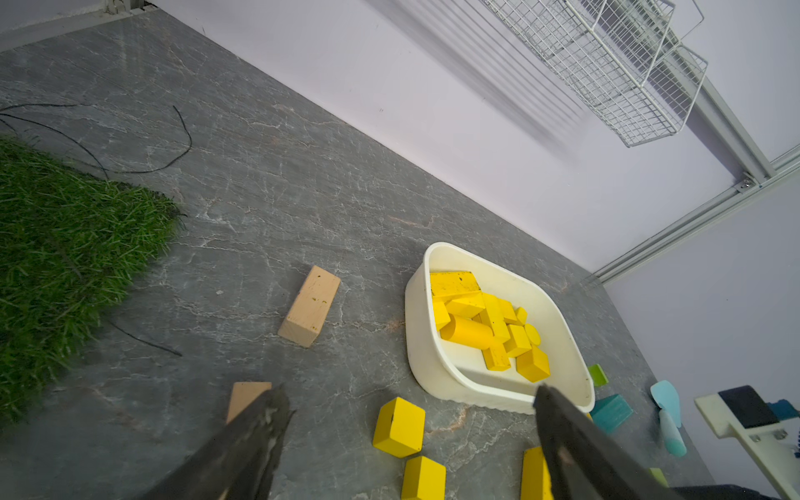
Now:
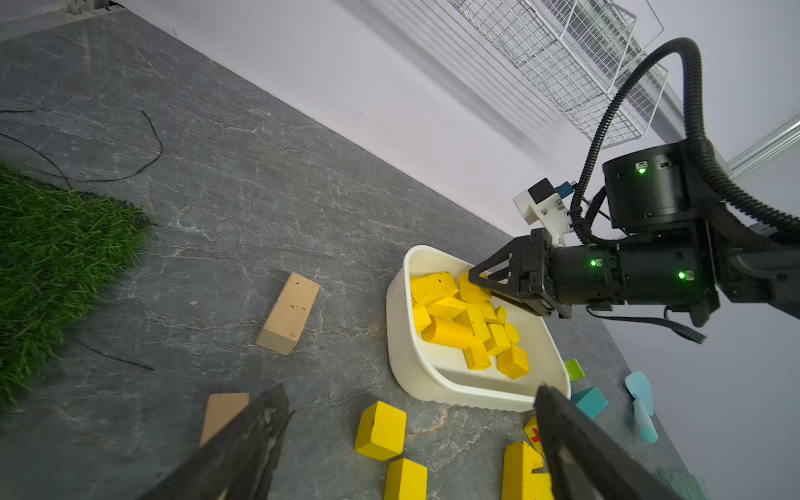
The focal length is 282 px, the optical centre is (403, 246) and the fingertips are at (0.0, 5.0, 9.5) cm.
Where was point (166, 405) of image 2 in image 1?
[193, 390]
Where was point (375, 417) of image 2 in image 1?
[394, 413]
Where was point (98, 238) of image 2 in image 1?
[133, 226]
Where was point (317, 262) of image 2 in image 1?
[337, 256]
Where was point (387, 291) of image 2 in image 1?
[406, 287]
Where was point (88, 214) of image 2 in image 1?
[124, 203]
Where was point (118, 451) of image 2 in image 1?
[148, 432]
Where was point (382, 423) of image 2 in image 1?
[401, 419]
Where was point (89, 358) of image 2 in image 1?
[123, 341]
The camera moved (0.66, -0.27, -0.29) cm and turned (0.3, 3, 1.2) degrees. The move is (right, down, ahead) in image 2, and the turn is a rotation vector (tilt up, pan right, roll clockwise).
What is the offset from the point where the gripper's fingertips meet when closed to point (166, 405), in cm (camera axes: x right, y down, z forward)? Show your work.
Match in image 1: (193, 390)
Lens distortion: small
With the camera's turn undone = (193, 390) rotated by (-0.3, -3, -1.2) degrees = (172, 403)
Shift in x = 172 - 166 = 6 px, too small to triangulate
Depth ≈ 18.6 cm
Right of the camera ≈ -15.7 cm
Down from the camera ≈ 9.9 cm
From the fingertips = (right, down, depth) - fingertips = (-15.7, 9.9, 18.6) - (0.0, 5.0, 9.5) = (-15.7, 4.9, 9.1) cm
Between the fingers? no
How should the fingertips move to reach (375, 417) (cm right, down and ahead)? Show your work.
Match in image 1: (394, 413)
Lens distortion: small
With the camera's turn undone = (394, 413) rotated by (-0.3, -3, -1.2) degrees = (383, 416)
Shift in x = 383 - 375 = 8 px, too small to triangulate
Depth ≈ 22.9 cm
Right of the camera ≈ -2.3 cm
Down from the camera ≈ 13.1 cm
From the fingertips = (right, down, depth) - fingertips = (-2.3, 13.1, 22.9) - (0.0, 5.0, 9.5) = (-2.3, 8.1, 13.4) cm
Between the fingers? no
